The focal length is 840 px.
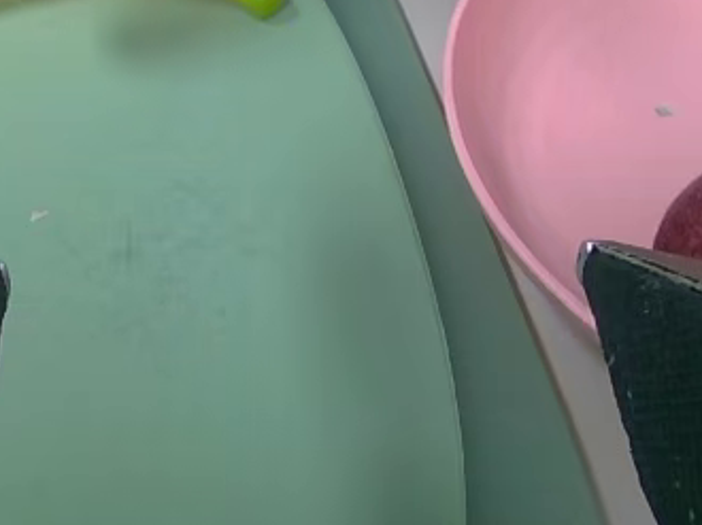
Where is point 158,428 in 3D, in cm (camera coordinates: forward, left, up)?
(17.9, 4.2, -3.6)

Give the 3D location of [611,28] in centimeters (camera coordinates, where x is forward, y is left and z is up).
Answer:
(25.2, -7.4, 6.7)

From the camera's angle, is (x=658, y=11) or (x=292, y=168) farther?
(x=658, y=11)

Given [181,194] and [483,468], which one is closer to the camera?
[483,468]

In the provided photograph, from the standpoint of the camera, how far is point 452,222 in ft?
0.695

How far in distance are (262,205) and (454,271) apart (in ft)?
0.165

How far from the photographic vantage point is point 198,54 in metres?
0.246

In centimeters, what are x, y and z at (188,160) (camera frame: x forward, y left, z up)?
(22.2, 4.4, 2.8)

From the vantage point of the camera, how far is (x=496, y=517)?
16.9 cm

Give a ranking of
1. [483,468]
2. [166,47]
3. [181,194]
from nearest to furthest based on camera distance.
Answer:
[483,468] < [181,194] < [166,47]

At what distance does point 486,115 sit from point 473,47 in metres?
0.019

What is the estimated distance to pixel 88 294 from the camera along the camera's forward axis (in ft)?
0.651

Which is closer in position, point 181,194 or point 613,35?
point 181,194

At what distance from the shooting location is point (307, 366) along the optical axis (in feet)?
0.617

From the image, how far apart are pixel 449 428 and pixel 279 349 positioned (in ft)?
0.133

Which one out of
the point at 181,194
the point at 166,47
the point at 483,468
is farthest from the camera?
the point at 166,47

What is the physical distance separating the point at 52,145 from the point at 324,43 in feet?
0.278

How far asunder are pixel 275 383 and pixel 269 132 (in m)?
0.076

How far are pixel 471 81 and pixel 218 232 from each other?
7.7 centimetres

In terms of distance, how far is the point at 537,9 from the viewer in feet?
0.817

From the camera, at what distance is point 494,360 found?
7.45 inches

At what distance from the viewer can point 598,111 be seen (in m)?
0.234

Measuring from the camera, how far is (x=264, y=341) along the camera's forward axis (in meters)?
0.191
